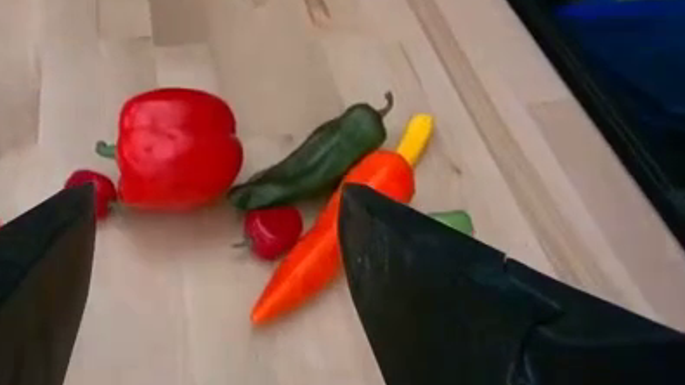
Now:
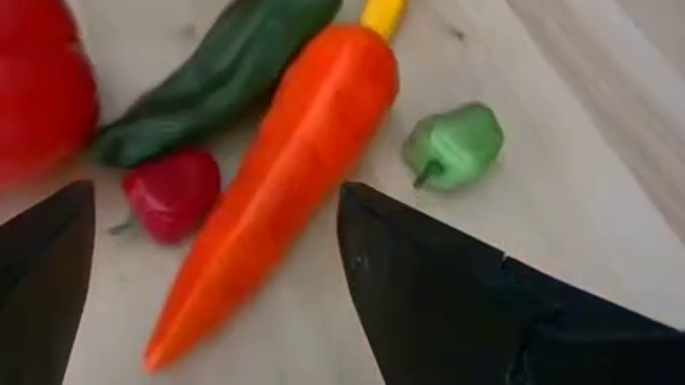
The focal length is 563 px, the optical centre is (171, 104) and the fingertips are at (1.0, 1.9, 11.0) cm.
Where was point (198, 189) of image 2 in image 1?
[290, 230]
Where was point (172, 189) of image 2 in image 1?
[275, 227]
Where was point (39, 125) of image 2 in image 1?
[208, 177]
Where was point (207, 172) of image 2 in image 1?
[296, 221]
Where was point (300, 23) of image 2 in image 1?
[360, 145]
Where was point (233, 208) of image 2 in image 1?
[308, 244]
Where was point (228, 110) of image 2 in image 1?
[312, 188]
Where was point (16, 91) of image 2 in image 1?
[202, 155]
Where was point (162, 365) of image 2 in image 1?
[261, 323]
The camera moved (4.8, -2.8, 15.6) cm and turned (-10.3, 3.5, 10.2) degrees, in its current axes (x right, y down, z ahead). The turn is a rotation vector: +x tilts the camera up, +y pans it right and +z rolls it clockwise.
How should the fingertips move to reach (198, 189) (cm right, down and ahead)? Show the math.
In image 1: (290, 230)
Lens distortion: small
Without the rotation = (290, 230) rotated by (10.3, -3.5, -10.2) degrees = (263, 107)
Parallax in y = 107 - 189 = -82 px
Pixels from centre = 107 - 104 = 3 px
Depth = (focal length * move down - pixels from centre * move ahead) / parallax = (563 * (-2.8) - 3 * 15.6) / (-82) = (-1576.4 - 46.8) / (-82) = -1623.2 / (-82) = 19.8 cm
Right of the camera = (x - centre x) * depth / focal length = (198 - 171) * 19.8 / 563 = 0.9 cm
Down from the camera = (y - centre y) * depth / focal length = (189 - 104) * 19.8 / 563 = 3.0 cm
Offset = (right, down, depth) - fingertips = (0.9, 3.0, 19.8) - (1.0, 1.9, 11.0) = (-0.1, 1.1, 8.8) cm
Is that point where the fingertips would close? no
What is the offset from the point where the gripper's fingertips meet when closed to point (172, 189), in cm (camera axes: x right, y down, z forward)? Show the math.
In image 1: (275, 227)
Lens distortion: small
Without the rotation = (275, 227) rotated by (10.3, -3.5, -10.2) degrees = (249, 107)
Parallax in y = 107 - 189 = -82 px
Pixels from centre = 107 - 104 = 3 px
Depth = (focal length * move down - pixels from centre * move ahead) / parallax = (563 * (-2.8) - 3 * 15.6) / (-82) = (-1576.4 - 46.8) / (-82) = -1623.2 / (-82) = 19.8 cm
Right of the camera = (x - centre x) * depth / focal length = (172 - 171) * 19.8 / 563 = 0.0 cm
Down from the camera = (y - centre y) * depth / focal length = (189 - 104) * 19.8 / 563 = 3.0 cm
Offset = (right, down, depth) - fingertips = (0.0, 3.0, 19.8) - (1.0, 1.9, 11.0) = (-1.0, 1.1, 8.8) cm
Is that point where the fingertips would close? no
